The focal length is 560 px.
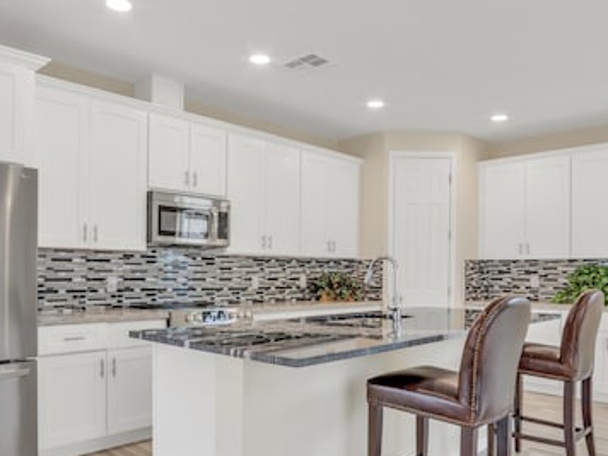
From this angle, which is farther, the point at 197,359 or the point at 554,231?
the point at 554,231

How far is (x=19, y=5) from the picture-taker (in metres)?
3.25

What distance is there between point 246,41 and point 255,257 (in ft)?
7.53

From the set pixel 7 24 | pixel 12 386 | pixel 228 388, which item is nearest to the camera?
pixel 228 388

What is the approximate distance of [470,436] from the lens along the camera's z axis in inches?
82.6

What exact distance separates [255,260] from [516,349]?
11.4 feet

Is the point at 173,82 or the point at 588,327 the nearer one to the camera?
the point at 588,327

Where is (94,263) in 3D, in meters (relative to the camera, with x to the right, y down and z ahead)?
(-1.61, 0.28, 4.23)

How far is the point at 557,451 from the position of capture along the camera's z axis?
360 centimetres

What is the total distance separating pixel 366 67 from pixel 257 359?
2.97m

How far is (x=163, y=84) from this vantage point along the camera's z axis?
14.4 feet

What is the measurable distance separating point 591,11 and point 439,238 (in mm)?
3052

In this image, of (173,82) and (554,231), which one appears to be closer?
(173,82)

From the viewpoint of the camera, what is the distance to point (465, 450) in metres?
2.09

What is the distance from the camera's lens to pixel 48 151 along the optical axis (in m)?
3.72

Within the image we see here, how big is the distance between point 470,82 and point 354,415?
3.01m

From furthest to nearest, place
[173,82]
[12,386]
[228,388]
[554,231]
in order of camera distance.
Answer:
[554,231]
[173,82]
[12,386]
[228,388]

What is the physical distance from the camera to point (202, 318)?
3.90 metres

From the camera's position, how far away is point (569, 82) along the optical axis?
4500 mm

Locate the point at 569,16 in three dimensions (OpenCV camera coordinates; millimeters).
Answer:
(1549, -1226, 3368)

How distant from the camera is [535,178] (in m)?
5.91

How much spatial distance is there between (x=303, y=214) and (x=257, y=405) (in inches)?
140

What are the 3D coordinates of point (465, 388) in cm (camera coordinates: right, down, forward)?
(63, 63, 213)
